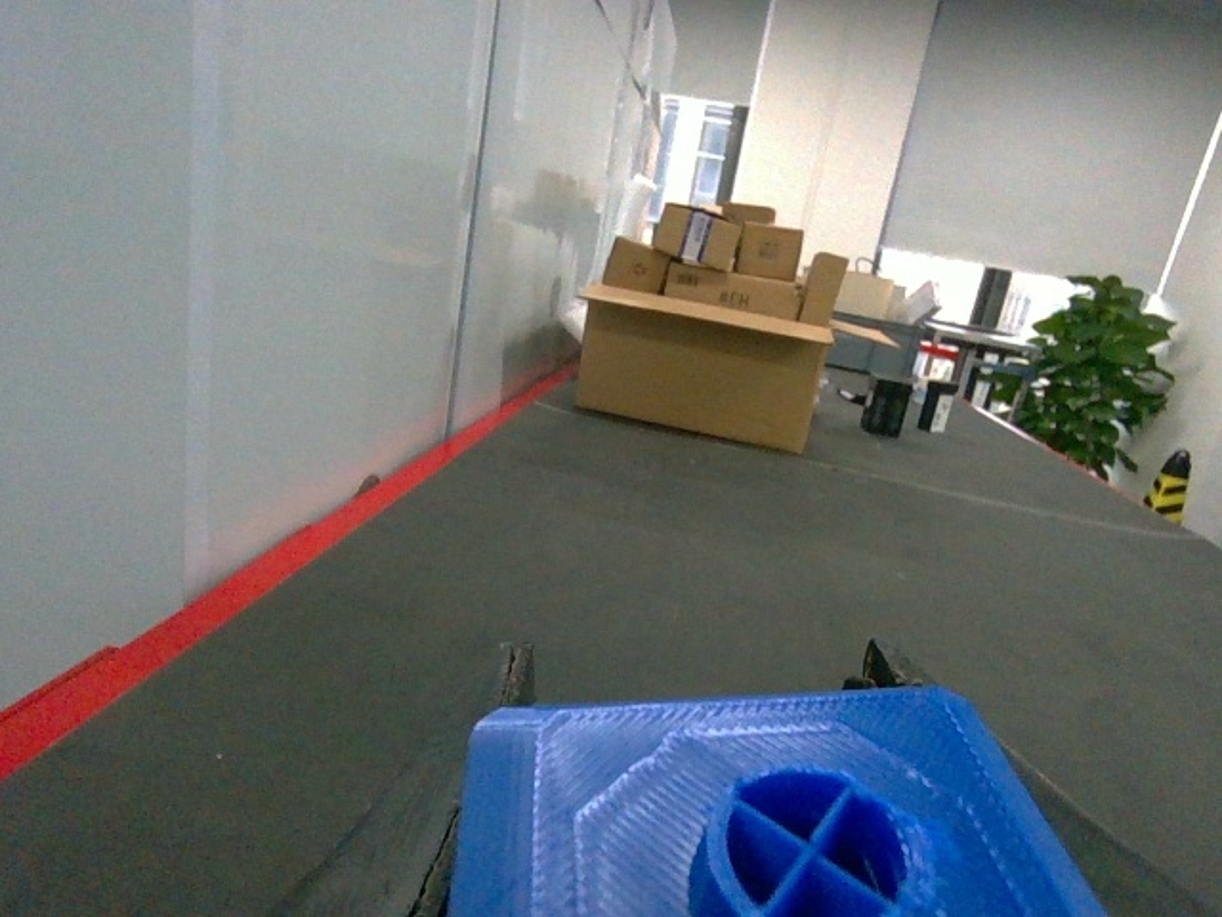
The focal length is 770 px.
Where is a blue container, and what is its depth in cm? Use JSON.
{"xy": [854, 803], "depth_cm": 6.2}
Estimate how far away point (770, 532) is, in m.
1.046
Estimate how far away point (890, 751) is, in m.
0.070
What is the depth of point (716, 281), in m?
1.476
